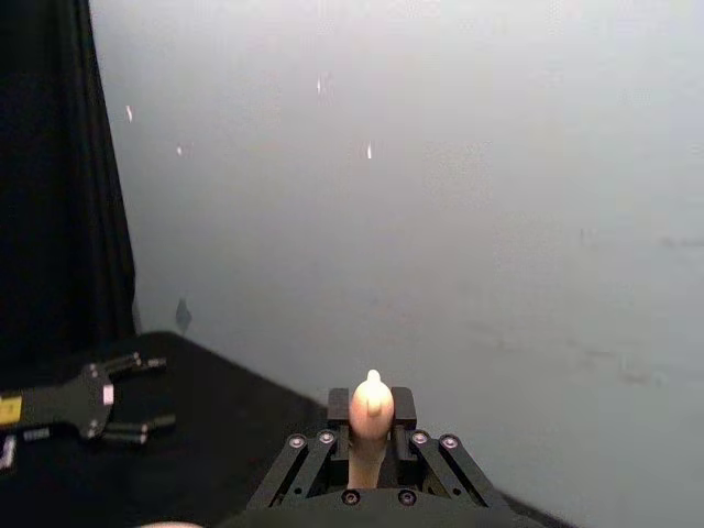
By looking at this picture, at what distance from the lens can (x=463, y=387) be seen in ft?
1.58

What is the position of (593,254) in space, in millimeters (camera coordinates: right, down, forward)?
(210, -8, 371)

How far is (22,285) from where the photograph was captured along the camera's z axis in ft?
2.93

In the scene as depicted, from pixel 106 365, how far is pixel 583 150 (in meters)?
0.49

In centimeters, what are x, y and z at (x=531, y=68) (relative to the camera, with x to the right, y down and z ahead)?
(15.9, -17.1, 37.5)

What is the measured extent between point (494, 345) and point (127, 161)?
0.83 metres

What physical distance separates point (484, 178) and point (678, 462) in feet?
0.96

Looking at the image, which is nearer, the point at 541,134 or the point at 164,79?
the point at 541,134

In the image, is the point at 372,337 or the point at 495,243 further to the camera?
the point at 372,337

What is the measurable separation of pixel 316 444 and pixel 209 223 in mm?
674

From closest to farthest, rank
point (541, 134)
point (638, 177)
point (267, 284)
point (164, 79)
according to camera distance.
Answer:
point (638, 177)
point (541, 134)
point (267, 284)
point (164, 79)

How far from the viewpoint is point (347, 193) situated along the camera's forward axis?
53.9cm

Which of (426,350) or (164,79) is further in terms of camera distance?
(164,79)

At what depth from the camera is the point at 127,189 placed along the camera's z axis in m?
0.94

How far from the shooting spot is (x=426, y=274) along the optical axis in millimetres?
486

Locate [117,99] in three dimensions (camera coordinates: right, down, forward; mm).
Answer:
(-485, -344, 895)

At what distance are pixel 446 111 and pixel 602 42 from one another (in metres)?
0.14

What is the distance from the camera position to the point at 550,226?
0.39 meters

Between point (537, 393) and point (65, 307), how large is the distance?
3.200 ft

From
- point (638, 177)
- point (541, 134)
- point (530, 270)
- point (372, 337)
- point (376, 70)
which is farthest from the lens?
point (372, 337)

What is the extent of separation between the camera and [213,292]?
0.78m

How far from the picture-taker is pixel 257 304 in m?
0.70

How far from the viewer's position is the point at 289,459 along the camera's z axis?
0.409 feet
